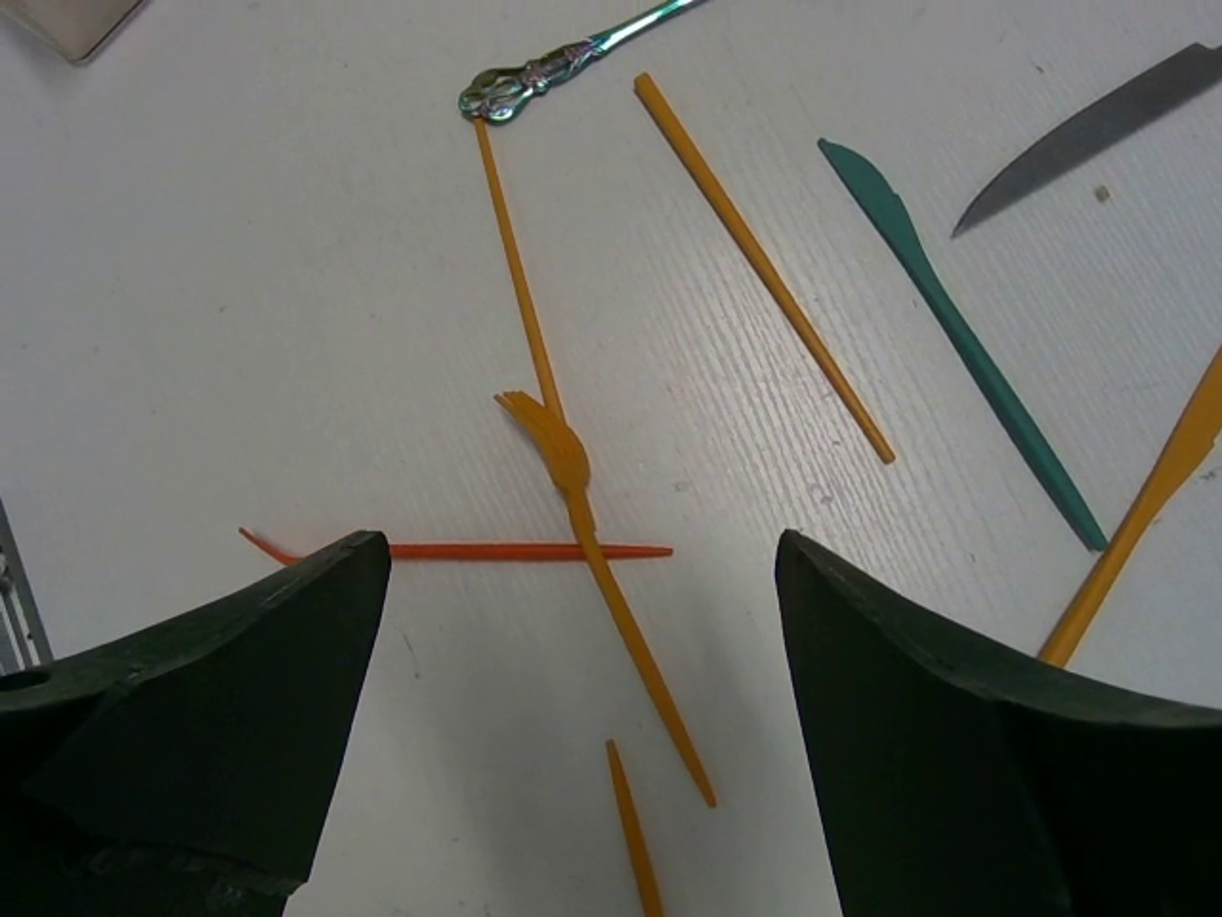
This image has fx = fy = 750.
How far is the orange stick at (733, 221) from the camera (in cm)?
30.5
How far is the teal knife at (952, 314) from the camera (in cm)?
28.4
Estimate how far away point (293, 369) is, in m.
0.33
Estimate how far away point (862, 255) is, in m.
0.29
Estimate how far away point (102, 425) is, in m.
0.34
